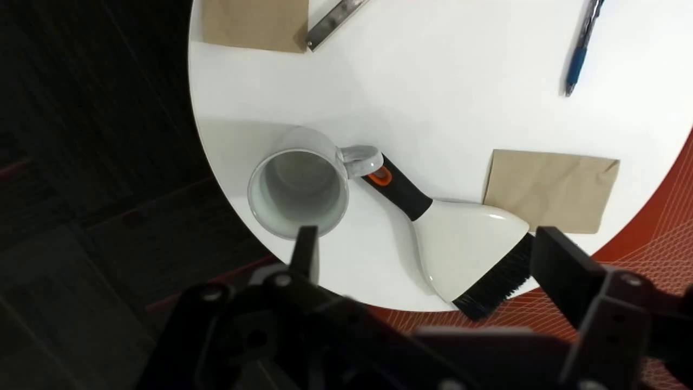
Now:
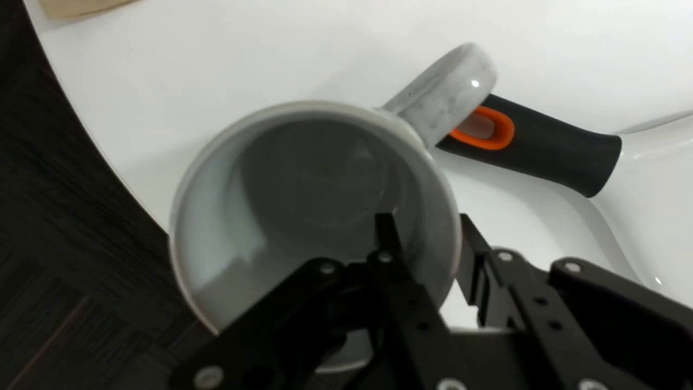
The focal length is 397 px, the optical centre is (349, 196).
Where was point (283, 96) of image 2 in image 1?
[296, 120]
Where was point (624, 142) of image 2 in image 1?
[433, 202]
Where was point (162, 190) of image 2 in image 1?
[216, 138]
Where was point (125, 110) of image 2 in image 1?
[217, 94]
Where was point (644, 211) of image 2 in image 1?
[432, 237]
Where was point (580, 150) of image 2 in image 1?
[415, 199]
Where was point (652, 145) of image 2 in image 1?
[445, 209]
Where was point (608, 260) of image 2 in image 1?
[413, 255]
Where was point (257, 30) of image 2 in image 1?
[297, 86]
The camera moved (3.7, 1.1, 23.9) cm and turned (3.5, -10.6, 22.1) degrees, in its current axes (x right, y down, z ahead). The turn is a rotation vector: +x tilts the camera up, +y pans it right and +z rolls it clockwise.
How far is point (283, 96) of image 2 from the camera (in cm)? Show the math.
Same point in image 1: (296, 120)
Lens distortion: small
Corrected for the turn = (296, 120) rotated by (-3.5, 10.6, -22.1) degrees = (349, 156)
Disparity in x = 349 - 283 = 66 px
Pixels from centre = 349 - 349 = 0 px
Depth = (focal length * move right - pixels from centre * move ahead) / disparity = (397 * 3.7 - 0 * 23.9) / 66 = (1468.9 - 0) / 66 = 1468.9 / 66 = 22.3 cm
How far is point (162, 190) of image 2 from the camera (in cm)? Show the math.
Same point in image 1: (216, 138)
Lens distortion: small
Corrected for the turn = (216, 138) rotated by (-3.5, 10.6, -22.1) degrees = (286, 202)
Disparity in x = 286 - 162 = 124 px
Pixels from centre = 286 - 349 = -63 px
Depth = (focal length * move right - pixels from centre * move ahead) / disparity = (397 * 3.7 - (-63) * 23.9) / 124 = (1468.9 - (-1505.7)) / 124 = 2974.6 / 124 = 24.0 cm
